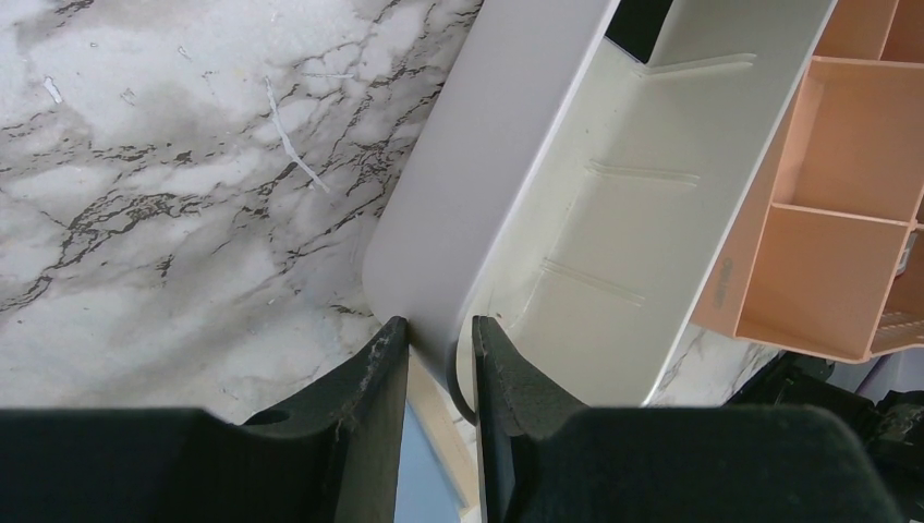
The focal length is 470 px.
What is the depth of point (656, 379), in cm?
17.9
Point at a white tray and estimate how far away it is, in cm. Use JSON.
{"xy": [585, 160], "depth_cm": 23.7}
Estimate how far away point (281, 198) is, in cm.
16.8
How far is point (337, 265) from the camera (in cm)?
18.5
